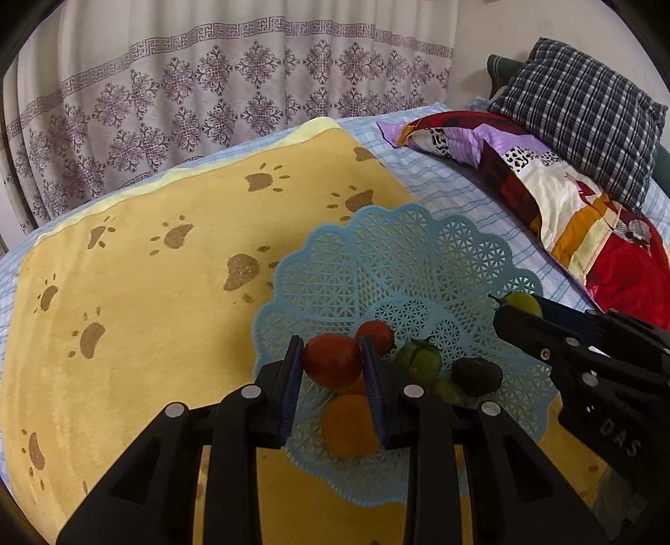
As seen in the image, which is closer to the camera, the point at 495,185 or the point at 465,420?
the point at 465,420

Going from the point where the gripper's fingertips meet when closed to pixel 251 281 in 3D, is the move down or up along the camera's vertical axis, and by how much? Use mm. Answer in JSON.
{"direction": "up", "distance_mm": 30}

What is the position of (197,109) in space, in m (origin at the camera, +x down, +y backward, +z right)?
(-0.451, -0.515, -0.363)

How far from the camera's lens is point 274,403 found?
7.5cm

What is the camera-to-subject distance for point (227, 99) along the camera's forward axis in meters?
0.538

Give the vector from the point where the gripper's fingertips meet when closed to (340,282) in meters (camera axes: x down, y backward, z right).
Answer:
(-0.031, -0.071, 0.007)

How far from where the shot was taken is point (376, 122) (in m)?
0.437

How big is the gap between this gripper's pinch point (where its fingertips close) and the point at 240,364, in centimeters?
9.0

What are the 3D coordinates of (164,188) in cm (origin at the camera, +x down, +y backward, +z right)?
(-13.4, -31.5, -25.5)

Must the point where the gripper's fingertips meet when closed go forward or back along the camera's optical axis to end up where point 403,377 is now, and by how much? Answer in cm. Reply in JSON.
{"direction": "back", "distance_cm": 4.3}

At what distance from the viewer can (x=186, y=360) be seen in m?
0.177

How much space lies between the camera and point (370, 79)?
674 mm

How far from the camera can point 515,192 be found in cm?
27.0

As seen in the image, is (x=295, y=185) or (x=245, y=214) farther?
(x=295, y=185)

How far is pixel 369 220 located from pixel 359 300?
65 mm

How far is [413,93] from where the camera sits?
798 mm

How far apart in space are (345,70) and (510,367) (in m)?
0.848

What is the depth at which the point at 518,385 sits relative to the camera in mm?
141

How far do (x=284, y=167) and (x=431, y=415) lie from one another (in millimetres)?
352

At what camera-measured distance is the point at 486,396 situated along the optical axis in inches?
5.99

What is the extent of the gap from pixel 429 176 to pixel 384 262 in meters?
0.237

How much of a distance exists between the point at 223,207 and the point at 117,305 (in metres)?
0.176

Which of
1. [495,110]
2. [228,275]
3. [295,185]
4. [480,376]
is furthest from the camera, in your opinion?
[495,110]

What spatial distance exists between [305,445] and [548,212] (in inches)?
14.57

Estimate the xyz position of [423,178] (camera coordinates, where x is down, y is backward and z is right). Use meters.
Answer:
(-0.151, -0.359, 0.140)

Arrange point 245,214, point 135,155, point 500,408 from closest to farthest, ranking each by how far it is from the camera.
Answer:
1. point 500,408
2. point 245,214
3. point 135,155

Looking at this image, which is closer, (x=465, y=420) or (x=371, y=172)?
(x=465, y=420)
